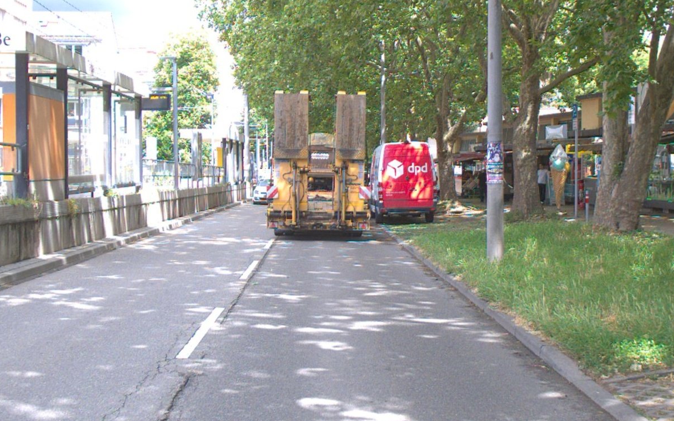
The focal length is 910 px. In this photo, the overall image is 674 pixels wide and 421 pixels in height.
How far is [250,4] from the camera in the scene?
3544 cm

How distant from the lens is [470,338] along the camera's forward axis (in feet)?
29.6

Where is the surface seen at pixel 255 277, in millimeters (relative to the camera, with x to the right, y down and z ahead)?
(-1290, 998, 14321)

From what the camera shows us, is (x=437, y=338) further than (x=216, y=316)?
No

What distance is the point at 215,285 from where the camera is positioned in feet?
42.7

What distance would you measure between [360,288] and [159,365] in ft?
18.8

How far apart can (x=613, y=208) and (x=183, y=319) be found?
10.5 meters

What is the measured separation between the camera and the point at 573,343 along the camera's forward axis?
7.73m

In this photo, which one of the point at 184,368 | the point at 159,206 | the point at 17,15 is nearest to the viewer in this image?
the point at 184,368

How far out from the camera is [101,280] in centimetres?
1336

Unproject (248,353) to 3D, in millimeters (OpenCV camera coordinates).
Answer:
(-794, 1225, 8197)

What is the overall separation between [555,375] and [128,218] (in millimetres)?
16020

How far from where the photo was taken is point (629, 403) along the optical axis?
250 inches

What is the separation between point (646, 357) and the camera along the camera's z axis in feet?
23.8

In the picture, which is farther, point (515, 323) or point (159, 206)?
point (159, 206)

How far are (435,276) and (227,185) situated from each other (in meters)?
31.3

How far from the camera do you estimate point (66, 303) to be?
10.9m

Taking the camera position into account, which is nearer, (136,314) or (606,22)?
(136,314)

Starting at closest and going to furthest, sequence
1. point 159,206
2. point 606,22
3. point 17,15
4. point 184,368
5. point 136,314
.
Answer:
1. point 184,368
2. point 136,314
3. point 606,22
4. point 159,206
5. point 17,15

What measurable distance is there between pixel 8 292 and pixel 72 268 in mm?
3149

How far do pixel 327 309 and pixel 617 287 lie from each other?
335cm

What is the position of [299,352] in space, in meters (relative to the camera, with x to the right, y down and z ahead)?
(-0.34, 1.21, 8.18)

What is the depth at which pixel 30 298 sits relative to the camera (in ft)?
36.9
